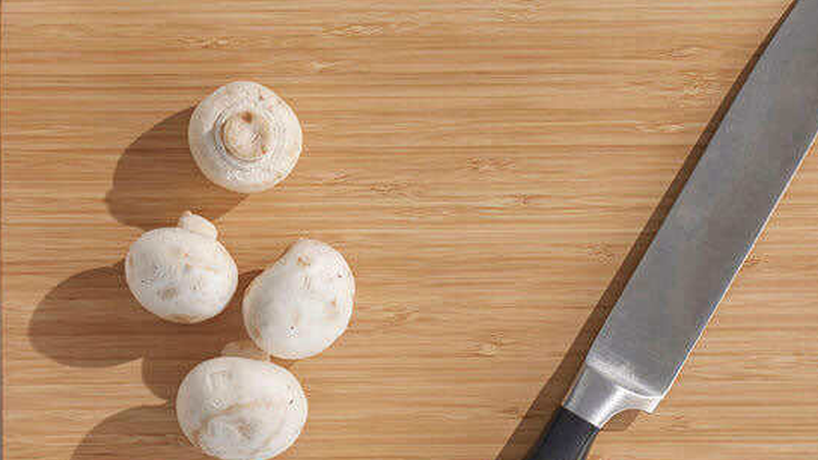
Query: I'd like the distance from the camera to the kitchen knife.
Result: 69.2 cm
Query: how far the point at (549, 145) from the wooden cutting board near (514, 290)
Result: 5.7 cm
Query: Could you estimate how far the point at (549, 145) is from the camera?
Result: 70.2 cm
Query: Find out if the mushroom cap near (241, 407) is farther than 40 cm from the camera
True or false?
Result: true
Query: In this photo, does the point at (428, 246) lie less than 30 cm from the point the shot was taken from? True or false?
Result: false
Query: How far is the wooden cutting board near (514, 290) from me, looking through this camera?
Result: 70.3 cm
Query: What's the distance to the point at (473, 139) from the camera position?
Result: 70.2 cm
